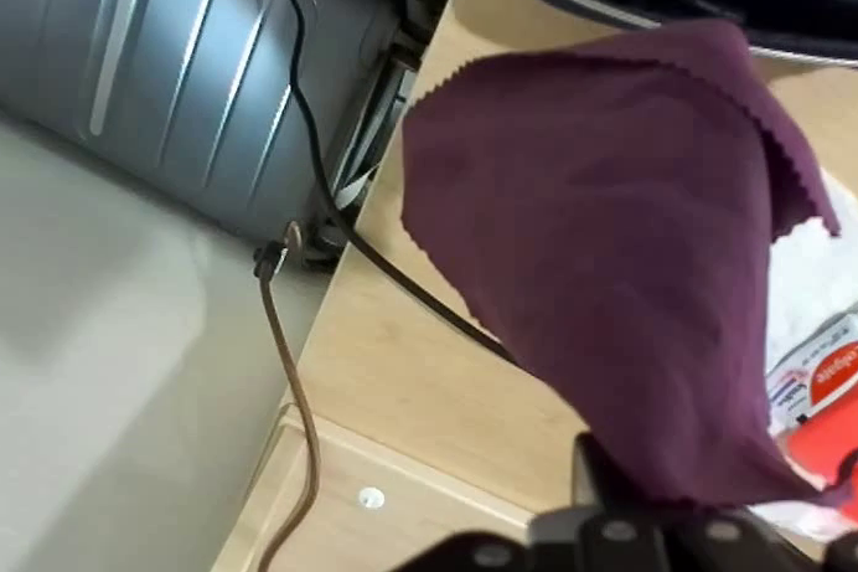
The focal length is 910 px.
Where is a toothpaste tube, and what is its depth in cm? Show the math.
Pixel: (827, 364)
Opposite edges: (806, 342), (847, 388)
Size in the image = √((847 − 806)² + (388 − 342)²) = 62 px
Physical size ≈ 3.6 cm
Distance from the camera = focal length × physical size / size in the image = 910 × 3.6 / 62 = 52.8 cm
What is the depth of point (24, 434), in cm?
84.0
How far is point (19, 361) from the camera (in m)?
0.902
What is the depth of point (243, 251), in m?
1.193
